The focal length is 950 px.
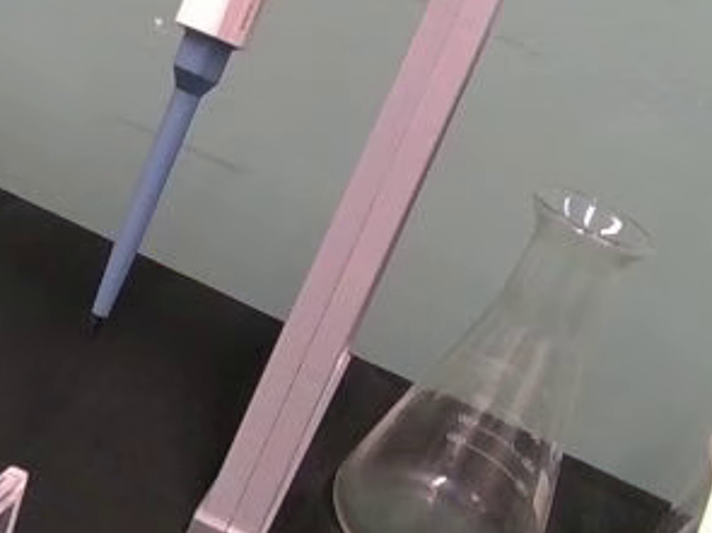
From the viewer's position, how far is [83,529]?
0.32 m

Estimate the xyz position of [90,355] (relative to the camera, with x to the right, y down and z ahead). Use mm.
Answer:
(-118, 40, 413)

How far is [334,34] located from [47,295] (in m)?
0.35

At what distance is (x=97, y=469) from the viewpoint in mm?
350

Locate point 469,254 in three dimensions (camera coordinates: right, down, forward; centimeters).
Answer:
(8.2, -0.9, 71.8)

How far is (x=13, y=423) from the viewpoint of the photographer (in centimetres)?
35.4

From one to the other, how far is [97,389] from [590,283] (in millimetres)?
203

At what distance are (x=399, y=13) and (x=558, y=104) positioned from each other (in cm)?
13.0

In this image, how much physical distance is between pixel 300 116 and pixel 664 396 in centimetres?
33.9

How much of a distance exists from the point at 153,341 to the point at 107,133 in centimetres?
39.5

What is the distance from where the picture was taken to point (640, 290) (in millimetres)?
697

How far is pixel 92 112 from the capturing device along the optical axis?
0.79 m

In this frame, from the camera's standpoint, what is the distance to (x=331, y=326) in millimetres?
320

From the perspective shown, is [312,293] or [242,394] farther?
[242,394]

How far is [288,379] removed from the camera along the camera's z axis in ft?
1.06

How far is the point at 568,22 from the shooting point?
0.65 meters

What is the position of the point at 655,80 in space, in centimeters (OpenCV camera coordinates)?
(19.4, -12.2, 64.9)

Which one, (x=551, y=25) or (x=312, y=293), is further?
(x=551, y=25)

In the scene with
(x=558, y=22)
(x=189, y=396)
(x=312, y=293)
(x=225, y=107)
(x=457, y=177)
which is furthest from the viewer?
(x=225, y=107)

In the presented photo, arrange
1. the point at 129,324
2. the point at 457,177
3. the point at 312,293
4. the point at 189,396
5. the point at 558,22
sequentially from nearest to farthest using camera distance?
the point at 312,293
the point at 189,396
the point at 129,324
the point at 558,22
the point at 457,177

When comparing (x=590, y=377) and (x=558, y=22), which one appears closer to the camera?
(x=558, y=22)

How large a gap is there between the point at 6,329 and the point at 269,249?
1.271ft

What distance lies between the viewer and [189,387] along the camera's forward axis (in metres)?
0.42
